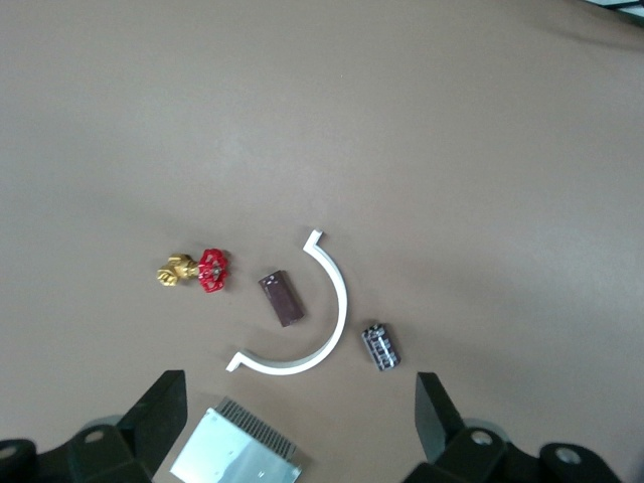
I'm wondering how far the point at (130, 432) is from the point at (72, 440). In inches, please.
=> 0.6 in
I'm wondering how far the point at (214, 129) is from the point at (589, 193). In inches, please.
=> 16.9 in
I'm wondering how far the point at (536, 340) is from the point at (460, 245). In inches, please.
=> 5.5 in
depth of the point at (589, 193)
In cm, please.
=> 42.1 cm
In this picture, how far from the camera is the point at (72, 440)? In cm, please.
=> 10.1 cm
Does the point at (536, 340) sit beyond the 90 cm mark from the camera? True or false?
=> False
